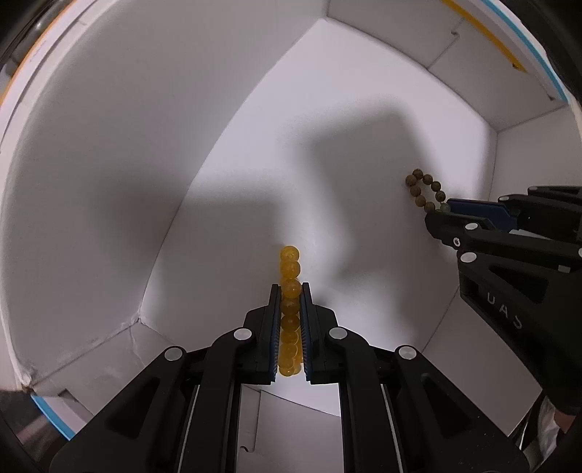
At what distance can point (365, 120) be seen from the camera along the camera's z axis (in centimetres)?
14.1

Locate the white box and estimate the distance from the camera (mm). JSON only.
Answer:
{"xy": [108, 153], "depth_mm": 61}

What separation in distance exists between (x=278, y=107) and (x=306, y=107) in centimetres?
2.0

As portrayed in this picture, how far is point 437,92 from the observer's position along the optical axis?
14.0 cm

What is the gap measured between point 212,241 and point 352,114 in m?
0.133

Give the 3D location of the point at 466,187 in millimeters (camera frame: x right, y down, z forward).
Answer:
(152, -44, 144)

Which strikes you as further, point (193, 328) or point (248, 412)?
point (193, 328)

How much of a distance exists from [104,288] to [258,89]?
0.549 ft

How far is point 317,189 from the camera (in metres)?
0.142

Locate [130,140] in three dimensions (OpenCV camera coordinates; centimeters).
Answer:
(-6.6, -4.1, 6.9)

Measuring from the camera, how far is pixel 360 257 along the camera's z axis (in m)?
0.144

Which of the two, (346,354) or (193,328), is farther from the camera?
(193,328)

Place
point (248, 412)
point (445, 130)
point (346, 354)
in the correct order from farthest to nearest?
point (445, 130) → point (248, 412) → point (346, 354)

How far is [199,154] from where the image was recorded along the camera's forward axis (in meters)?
0.130

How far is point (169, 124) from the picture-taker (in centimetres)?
8.7

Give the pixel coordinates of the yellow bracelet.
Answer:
(290,269)

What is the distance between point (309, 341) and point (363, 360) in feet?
0.070

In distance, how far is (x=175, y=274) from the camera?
142 mm

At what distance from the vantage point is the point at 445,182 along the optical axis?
0.471 feet
